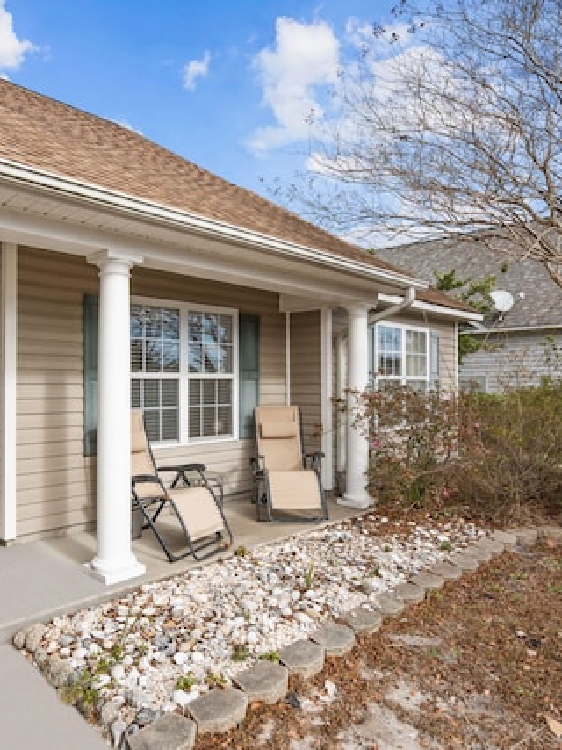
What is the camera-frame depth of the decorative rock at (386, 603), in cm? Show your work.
Edges: (376, 595), (398, 614)
Physical size parallel to the image plane ≈ 17.5 cm
Size in the image = sqrt((398 - 376)^2 + (614 - 595)^2) = 29 px
Focal length ≈ 520 px
Depth = focal length * physical size / size in the image = 520 * 17.5 / 29 = 313.8 cm
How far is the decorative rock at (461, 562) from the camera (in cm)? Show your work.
Edges: (452, 565), (477, 556)
Physical size parallel to the image plane ≈ 20.5 cm
Size in the image = sqrt((477 - 452)^2 + (565 - 556)^2) = 27 px
Depth = focal length * physical size / size in the image = 520 * 20.5 / 27 = 394.8 cm
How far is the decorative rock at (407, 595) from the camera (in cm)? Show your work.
Edges: (392, 592), (425, 592)
Physical size parallel to the image plane ≈ 21.2 cm
Size in the image = 425 - 392 = 33 px
Depth = focal length * physical size / size in the image = 520 * 21.2 / 33 = 334.1 cm
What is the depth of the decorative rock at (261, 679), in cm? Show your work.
Edges: (233, 682), (289, 682)
Physical size parallel to the image plane ≈ 25.0 cm
Size in the image = 289 - 233 = 56 px
Depth = focal length * physical size / size in the image = 520 * 25.0 / 56 = 232.1 cm
